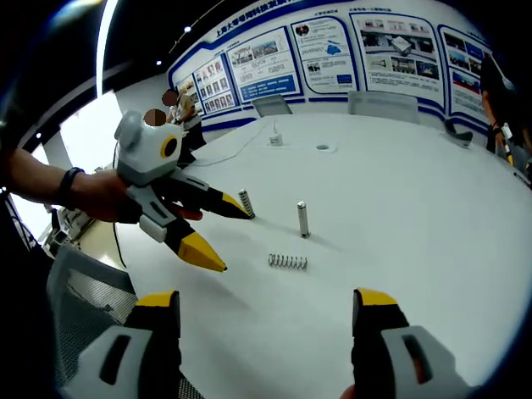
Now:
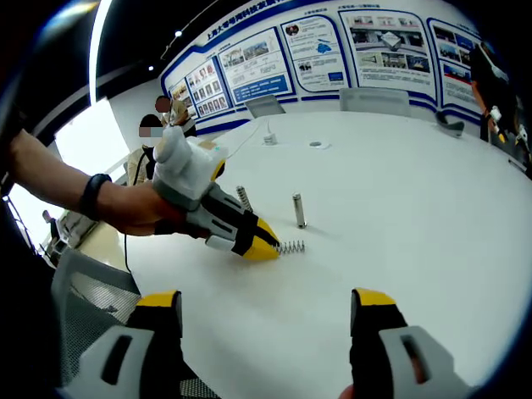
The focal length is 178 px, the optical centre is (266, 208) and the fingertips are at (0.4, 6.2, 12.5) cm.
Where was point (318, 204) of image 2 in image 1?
[322, 212]
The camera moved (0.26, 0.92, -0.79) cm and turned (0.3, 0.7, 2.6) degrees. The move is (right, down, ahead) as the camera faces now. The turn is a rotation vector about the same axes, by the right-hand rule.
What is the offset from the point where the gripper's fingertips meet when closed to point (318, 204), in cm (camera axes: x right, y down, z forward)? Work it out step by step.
Same point in image 1: (322, 212)
Lens distortion: small
Without the rotation = (322, 212) rotated by (-0.3, -0.7, -2.6) degrees = (320, 210)
Disparity in y = 210 - 204 = 6 px, too small to triangulate
Depth by eye ≈ 30.7 cm
Right of the camera = (x - centre x) * depth / focal length = (318 - 266) * 30.7 / 178 = 9.0 cm
Down from the camera = (y - centre y) * depth / focal length = (204 - 208) * 30.7 / 178 = -0.7 cm
Offset = (right, down, depth) - fingertips = (9.0, -0.7, 30.7) - (0.4, 6.2, 12.5) = (8.6, -6.9, 18.2) cm
Would closing now pinch that exact spot? no
